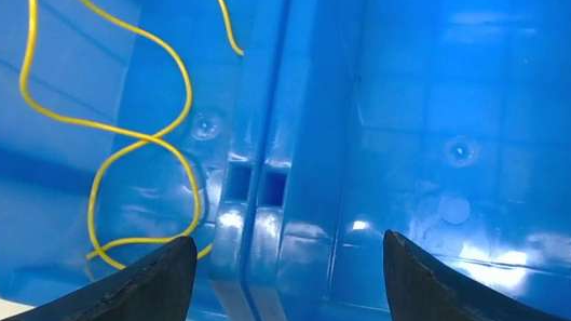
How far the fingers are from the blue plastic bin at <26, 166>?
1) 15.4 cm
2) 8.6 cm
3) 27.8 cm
1) 15.4 cm
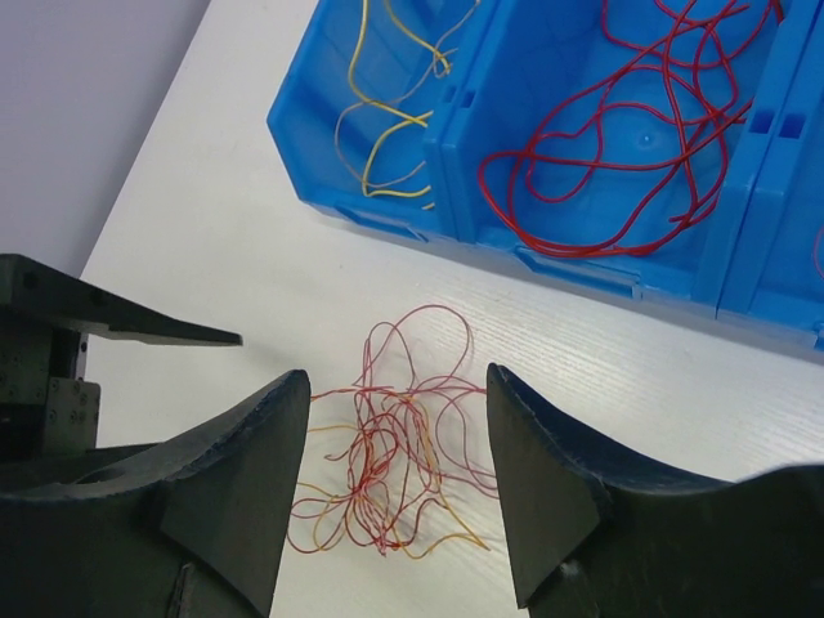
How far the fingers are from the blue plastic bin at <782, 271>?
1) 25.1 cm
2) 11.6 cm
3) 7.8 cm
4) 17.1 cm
1) 25.1 cm
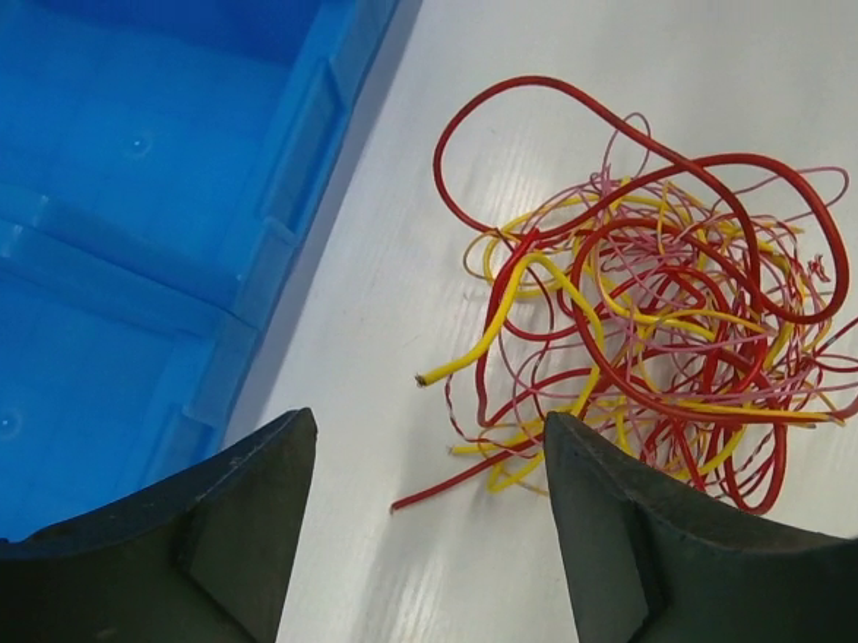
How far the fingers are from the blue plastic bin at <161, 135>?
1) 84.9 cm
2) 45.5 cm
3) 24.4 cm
3) 24.4 cm
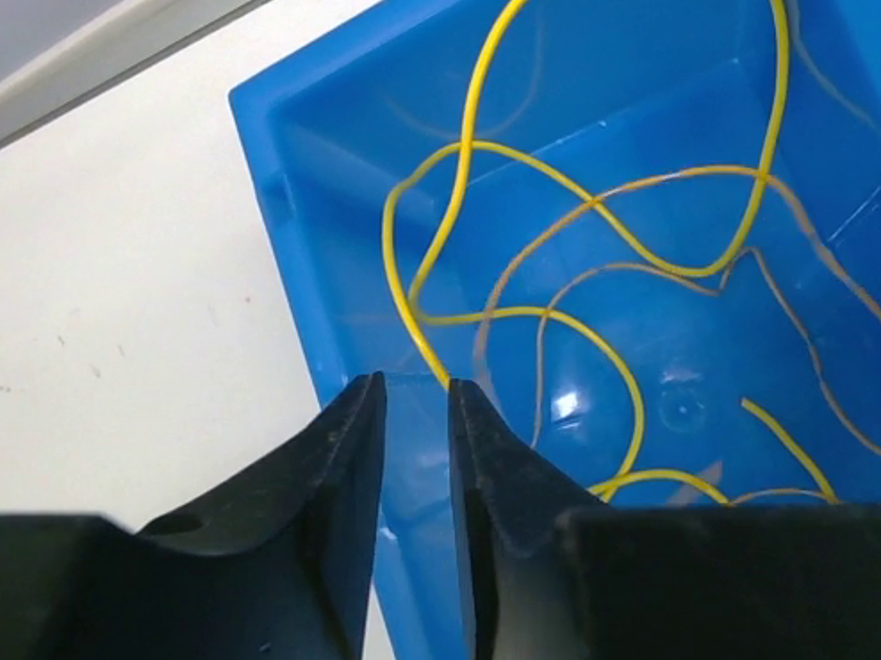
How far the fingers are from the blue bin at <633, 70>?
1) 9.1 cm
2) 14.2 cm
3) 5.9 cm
2) 14.2 cm
